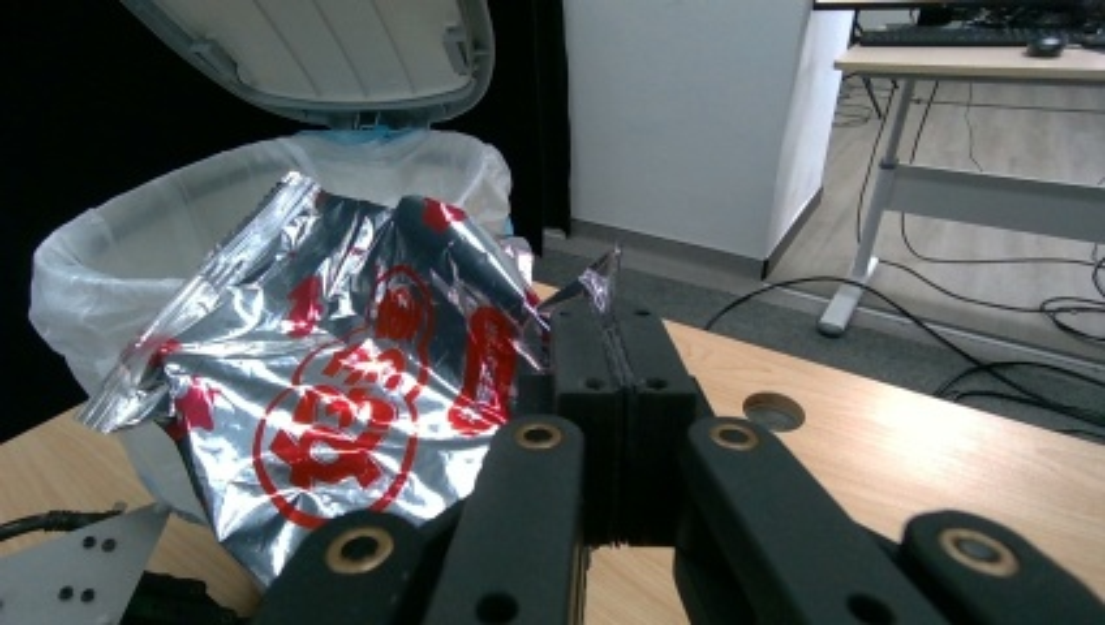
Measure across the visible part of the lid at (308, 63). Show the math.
Actual size ~ 17.7 cm
Edge pixels: (194, 63), (491, 63)
Size in pixels = 491 - 194 = 297 px
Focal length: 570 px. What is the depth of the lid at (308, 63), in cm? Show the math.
Distance = focal length * actual size / size in pixels = 570 * 17.7 / 297 = 34.0 cm
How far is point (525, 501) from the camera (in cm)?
6.0
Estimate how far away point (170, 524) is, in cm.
41.1
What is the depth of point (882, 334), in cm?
159.1
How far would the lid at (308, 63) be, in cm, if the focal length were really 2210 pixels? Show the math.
Distance = focal length * actual size / size in pixels = 2210 * 17.7 / 297 = 131.7 cm
